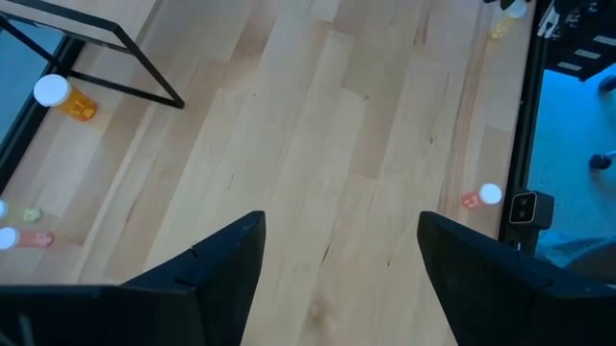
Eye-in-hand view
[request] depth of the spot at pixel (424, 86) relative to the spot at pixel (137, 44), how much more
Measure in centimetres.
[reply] 15.4 centimeters
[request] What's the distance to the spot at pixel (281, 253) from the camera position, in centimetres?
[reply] 43.8 centimeters
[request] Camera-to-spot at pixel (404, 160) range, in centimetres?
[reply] 47.6 centimeters
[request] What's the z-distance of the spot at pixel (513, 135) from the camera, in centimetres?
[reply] 49.3 centimeters
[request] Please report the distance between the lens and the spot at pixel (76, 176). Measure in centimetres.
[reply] 45.8 centimeters
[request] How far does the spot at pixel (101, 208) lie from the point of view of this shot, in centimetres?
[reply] 44.8 centimeters
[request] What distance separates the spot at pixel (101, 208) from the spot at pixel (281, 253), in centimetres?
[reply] 27.0 centimeters
